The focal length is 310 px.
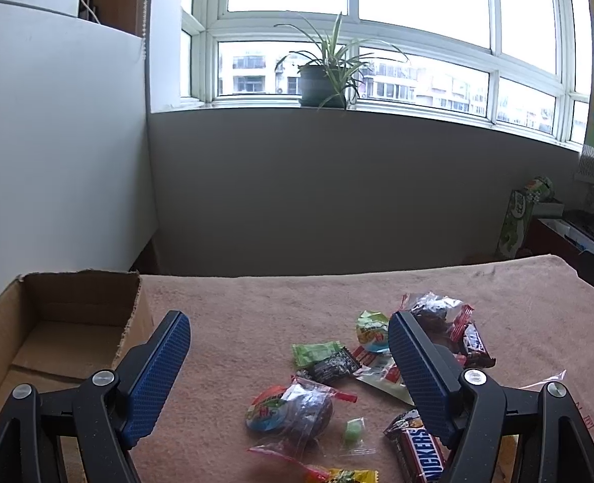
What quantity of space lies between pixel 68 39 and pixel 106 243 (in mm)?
388

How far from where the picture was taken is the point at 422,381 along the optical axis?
0.083m

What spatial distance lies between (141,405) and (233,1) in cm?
164.3

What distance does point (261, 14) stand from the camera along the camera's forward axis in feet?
3.898

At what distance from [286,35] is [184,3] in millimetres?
512

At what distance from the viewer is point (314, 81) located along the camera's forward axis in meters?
0.771

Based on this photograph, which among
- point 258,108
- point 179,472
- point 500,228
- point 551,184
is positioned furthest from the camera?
point 500,228

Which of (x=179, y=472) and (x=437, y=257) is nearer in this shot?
(x=179, y=472)

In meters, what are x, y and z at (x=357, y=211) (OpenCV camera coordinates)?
(0.168, -0.082, 0.846)

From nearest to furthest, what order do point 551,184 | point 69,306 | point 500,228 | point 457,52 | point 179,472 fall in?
point 179,472 → point 69,306 → point 551,184 → point 500,228 → point 457,52

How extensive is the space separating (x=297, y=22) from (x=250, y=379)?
1.519m

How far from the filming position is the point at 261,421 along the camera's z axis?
0.651 feet

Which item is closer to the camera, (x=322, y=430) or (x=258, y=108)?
(x=322, y=430)

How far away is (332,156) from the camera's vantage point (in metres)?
0.773

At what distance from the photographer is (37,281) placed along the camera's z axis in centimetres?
25.0

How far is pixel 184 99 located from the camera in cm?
117.3

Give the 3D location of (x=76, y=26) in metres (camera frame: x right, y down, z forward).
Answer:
(-0.355, -0.345, 0.315)

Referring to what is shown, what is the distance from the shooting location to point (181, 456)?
172 millimetres

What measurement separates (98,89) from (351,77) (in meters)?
0.529

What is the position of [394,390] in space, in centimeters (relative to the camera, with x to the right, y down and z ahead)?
(8.2, 12.5, 23.1)

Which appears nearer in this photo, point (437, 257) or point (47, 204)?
point (47, 204)

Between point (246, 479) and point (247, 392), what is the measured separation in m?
0.081

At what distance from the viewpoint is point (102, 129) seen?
0.479 m
